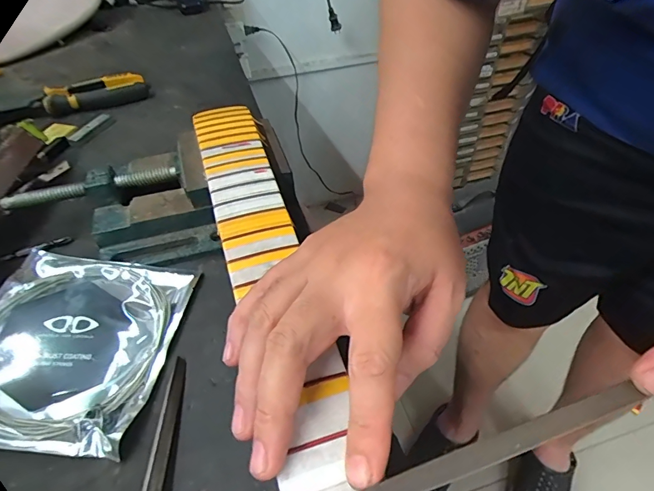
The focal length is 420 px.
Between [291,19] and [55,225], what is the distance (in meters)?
0.997

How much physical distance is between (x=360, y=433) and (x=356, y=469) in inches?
0.60

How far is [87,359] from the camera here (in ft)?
0.969

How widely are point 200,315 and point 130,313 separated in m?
0.054

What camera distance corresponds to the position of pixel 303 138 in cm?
133.5

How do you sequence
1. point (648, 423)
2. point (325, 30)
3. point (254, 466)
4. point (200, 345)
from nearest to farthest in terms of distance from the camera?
1. point (254, 466)
2. point (200, 345)
3. point (648, 423)
4. point (325, 30)

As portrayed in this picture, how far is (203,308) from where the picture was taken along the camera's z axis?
32.8 centimetres

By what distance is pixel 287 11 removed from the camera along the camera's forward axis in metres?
1.171

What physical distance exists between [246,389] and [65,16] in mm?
755

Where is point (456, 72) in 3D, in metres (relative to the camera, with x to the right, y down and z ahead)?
(0.106, -0.140, 0.339)

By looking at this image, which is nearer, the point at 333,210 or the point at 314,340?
the point at 314,340

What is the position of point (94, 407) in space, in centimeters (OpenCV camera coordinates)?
(-14.8, 10.3, 26.6)

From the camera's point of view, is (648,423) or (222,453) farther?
(648,423)

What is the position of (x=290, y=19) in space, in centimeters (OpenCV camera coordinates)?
(-10.5, -63.9, 118.1)

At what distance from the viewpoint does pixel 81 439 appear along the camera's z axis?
0.255 metres

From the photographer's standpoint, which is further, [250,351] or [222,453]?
[222,453]

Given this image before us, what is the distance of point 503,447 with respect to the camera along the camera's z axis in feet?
0.611

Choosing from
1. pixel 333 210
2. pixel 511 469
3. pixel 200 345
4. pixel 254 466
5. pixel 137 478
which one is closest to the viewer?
pixel 254 466

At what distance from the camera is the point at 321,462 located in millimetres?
191

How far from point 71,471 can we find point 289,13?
3.998 ft

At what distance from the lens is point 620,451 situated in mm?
982

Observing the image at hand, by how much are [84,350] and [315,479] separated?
8.07 inches

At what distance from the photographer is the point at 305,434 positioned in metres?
0.199
